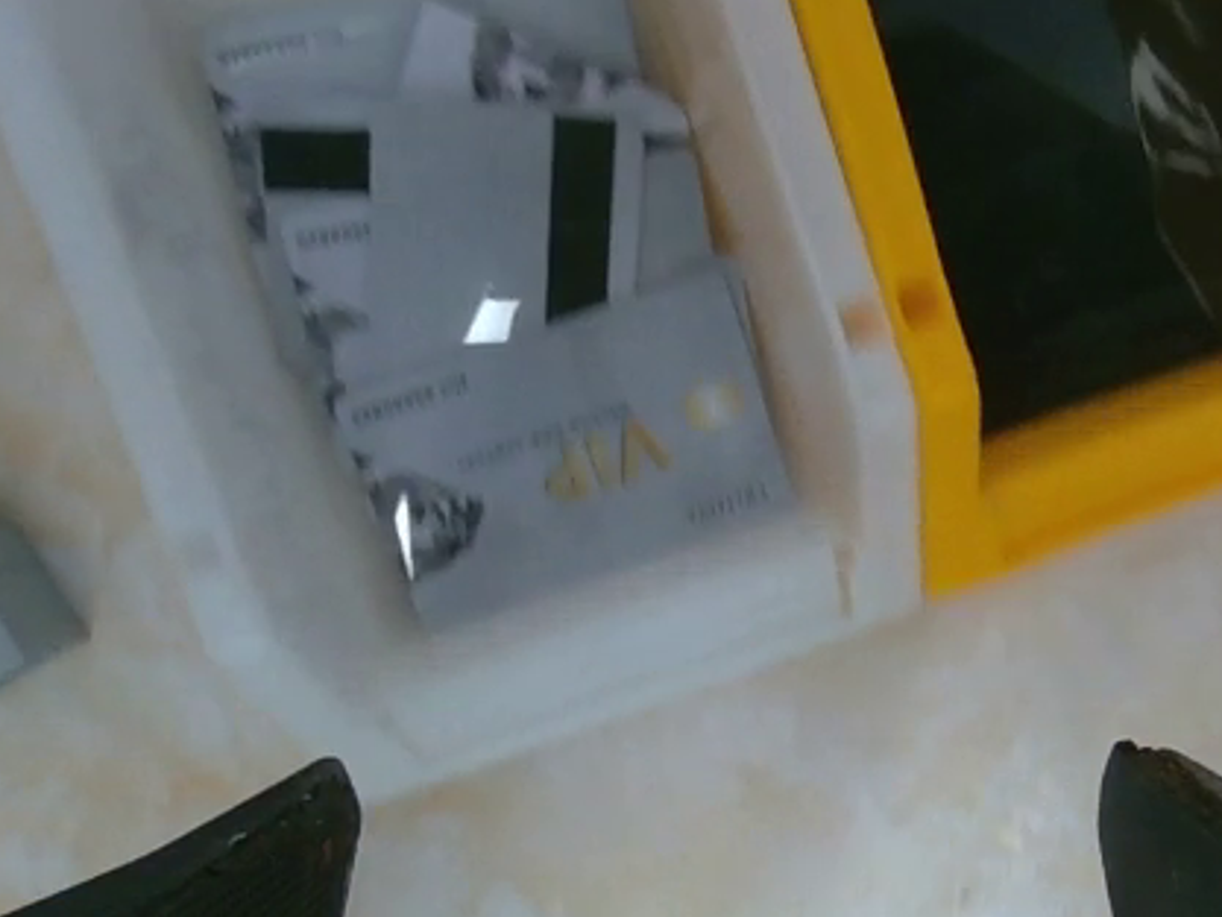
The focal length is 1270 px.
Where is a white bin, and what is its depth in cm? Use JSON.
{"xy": [376, 692], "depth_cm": 23.4}
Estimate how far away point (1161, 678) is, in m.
0.299
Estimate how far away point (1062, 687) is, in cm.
29.7
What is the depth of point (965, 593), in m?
0.291
